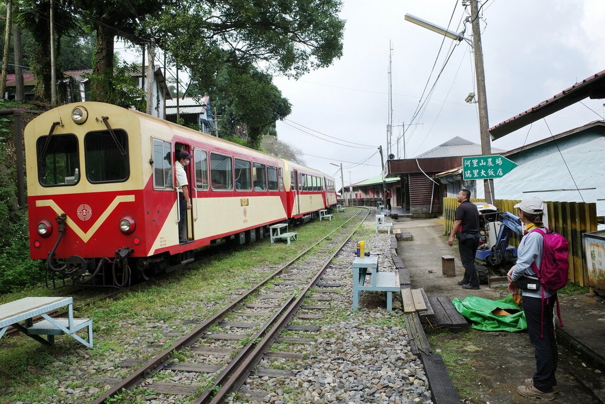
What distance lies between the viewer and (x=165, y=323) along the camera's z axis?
5680 millimetres

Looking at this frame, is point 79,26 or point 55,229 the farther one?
point 79,26

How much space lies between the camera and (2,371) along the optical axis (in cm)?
404

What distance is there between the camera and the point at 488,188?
32.4ft

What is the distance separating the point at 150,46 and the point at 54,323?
13.4 metres

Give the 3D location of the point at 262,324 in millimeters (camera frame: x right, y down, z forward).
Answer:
(-532, 1632, 5547)

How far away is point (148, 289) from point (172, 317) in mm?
1823

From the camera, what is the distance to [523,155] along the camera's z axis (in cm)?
1147

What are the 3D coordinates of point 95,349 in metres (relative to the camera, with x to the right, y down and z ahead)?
(-2.34, 1.66, 4.69)

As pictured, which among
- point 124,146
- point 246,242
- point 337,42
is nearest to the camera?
point 124,146

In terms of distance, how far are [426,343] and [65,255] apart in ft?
18.9

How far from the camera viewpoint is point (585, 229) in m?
6.52

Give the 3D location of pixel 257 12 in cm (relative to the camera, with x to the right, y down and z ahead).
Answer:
(-177, -744, 1631)

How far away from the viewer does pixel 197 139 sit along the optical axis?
8828mm

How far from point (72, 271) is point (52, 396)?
3.52 m

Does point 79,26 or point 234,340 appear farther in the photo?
point 79,26

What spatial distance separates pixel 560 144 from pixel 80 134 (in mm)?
10440

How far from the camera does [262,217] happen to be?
44.1ft

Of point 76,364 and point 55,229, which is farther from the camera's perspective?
point 55,229

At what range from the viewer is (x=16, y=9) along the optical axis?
1920 centimetres

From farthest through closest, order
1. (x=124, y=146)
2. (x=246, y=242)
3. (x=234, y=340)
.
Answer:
(x=246, y=242) → (x=124, y=146) → (x=234, y=340)

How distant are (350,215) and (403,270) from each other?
2047 centimetres

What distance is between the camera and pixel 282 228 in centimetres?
1842
